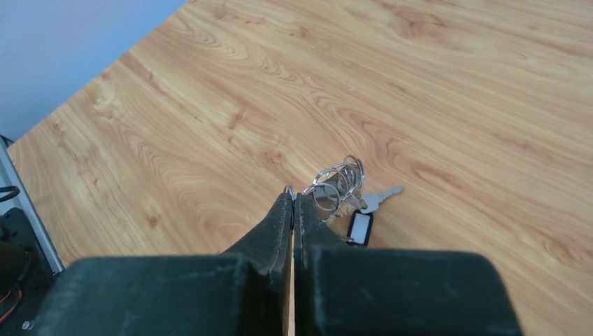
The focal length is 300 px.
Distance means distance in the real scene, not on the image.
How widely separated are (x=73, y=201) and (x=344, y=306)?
19.66 inches

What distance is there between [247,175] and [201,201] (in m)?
0.07

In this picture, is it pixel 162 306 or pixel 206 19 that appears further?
pixel 206 19

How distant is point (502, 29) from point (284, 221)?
0.43 m

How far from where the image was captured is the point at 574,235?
0.26 metres

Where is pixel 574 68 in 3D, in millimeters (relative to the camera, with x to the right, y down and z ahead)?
(314, -109, 333)

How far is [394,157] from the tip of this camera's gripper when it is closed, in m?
0.22

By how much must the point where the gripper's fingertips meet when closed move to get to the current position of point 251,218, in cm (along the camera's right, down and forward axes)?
(-4.2, 4.1, 19.2)

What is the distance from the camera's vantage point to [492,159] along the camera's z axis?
12.06 inches

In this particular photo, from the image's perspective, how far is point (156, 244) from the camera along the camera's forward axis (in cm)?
35.4

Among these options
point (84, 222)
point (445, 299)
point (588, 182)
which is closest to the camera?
point (445, 299)

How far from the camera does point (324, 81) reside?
16.19 inches

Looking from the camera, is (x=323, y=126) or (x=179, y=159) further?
(x=179, y=159)

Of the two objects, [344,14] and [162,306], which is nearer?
[162,306]

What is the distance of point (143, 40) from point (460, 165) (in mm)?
582

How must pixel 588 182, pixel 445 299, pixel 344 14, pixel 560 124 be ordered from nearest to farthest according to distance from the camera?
pixel 445 299 → pixel 588 182 → pixel 560 124 → pixel 344 14

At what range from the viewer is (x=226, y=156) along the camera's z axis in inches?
15.37

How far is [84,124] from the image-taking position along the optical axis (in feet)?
1.62

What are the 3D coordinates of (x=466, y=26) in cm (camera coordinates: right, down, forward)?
(23.2, -18.7, 39.8)

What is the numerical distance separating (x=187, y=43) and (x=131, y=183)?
272 mm

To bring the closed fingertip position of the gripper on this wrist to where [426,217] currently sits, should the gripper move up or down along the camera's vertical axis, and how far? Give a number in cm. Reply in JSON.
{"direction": "down", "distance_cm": 3.3}

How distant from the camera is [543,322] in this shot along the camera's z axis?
0.24 meters

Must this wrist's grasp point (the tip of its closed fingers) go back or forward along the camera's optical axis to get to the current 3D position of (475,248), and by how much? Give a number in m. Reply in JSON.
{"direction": "forward", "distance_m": 0.123}

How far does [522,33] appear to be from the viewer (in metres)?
0.37

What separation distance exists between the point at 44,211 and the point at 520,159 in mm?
600

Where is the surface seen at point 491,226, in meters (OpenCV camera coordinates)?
(0.185, 0.056, 0.278)

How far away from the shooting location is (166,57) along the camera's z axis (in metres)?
0.53
